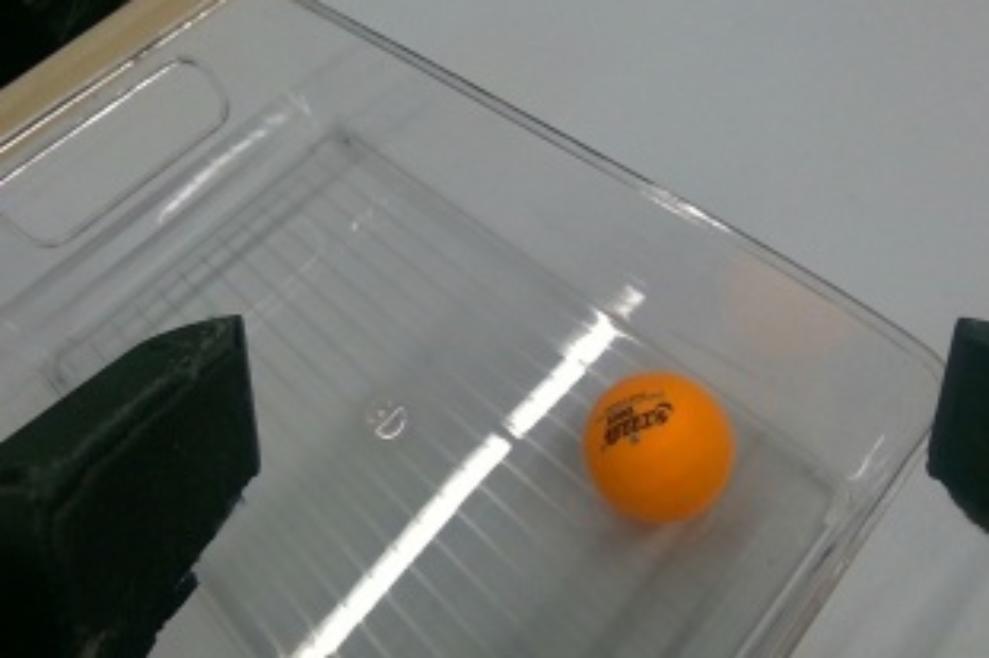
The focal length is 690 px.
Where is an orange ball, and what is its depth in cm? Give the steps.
Pixel: (659, 446)
Endpoints: (635, 376), (683, 521)
Apparent size = sqrt((683 - 635)**2 + (521 - 376)**2) = 153 px
Actual size ~ 3.9 cm
Depth = focal length * actual size / apparent size = 690 * 3.9 / 153 = 17.6 cm
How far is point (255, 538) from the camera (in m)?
0.222
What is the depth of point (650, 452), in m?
0.172
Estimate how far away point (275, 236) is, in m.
0.287
